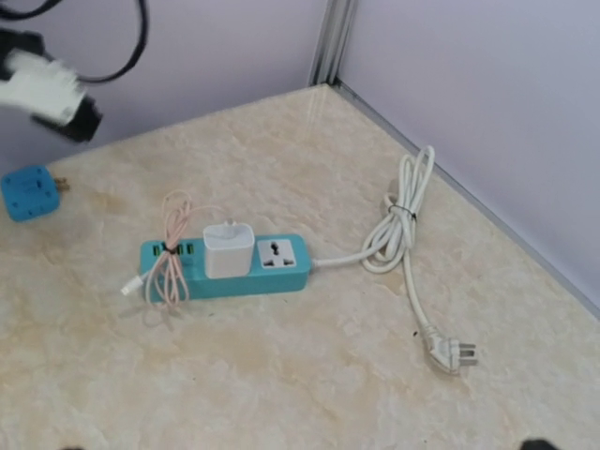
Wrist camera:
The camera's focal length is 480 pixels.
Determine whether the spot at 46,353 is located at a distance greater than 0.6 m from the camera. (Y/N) N
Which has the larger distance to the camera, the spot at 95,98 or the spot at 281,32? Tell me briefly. My answer is the spot at 281,32.
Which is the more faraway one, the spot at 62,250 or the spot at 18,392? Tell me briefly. My answer is the spot at 62,250.
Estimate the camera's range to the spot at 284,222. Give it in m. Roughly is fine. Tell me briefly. Approximately 0.53 m.
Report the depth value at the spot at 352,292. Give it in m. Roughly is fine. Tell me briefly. Looks like 0.48 m.
